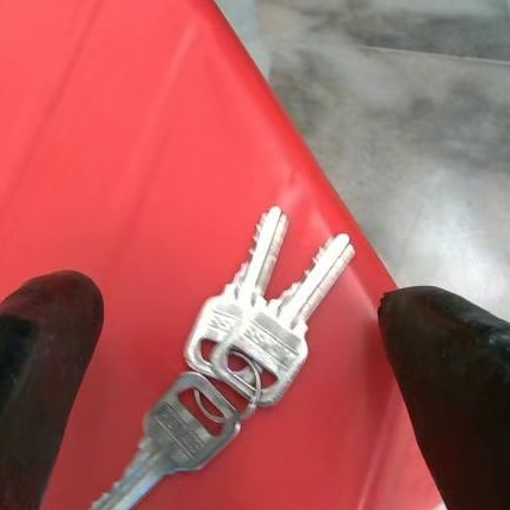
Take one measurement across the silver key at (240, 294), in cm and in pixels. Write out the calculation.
Actual size ~ 4.1 cm
Edges: (192, 367), (286, 225)
Size in pixels = sqrt((286 - 192)**2 + (367 - 225)**2) = 170 px
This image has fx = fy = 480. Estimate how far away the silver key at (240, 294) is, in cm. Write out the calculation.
Distance from the camera = focal length * actual size / size in pixels = 480 * 4.1 / 170 = 11.6 cm
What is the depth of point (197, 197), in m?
0.126
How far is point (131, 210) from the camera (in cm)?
13.1
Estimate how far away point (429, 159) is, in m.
0.573
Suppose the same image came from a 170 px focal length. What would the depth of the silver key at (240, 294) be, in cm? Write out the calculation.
Distance from the camera = focal length * actual size / size in pixels = 170 * 4.1 / 170 = 4.1 cm
